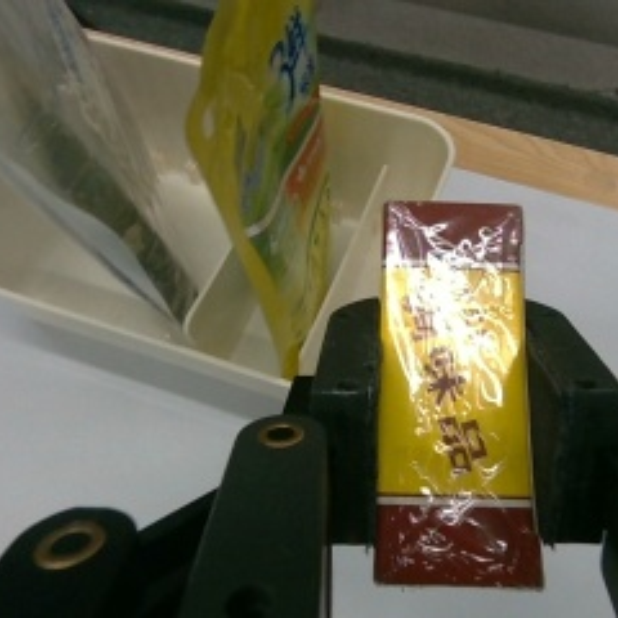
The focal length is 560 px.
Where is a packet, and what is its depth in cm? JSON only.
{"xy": [457, 534], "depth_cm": 8.4}
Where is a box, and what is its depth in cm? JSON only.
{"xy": [392, 148], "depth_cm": 29.8}
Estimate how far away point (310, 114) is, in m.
0.21
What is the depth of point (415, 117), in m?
0.28
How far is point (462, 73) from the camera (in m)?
1.36
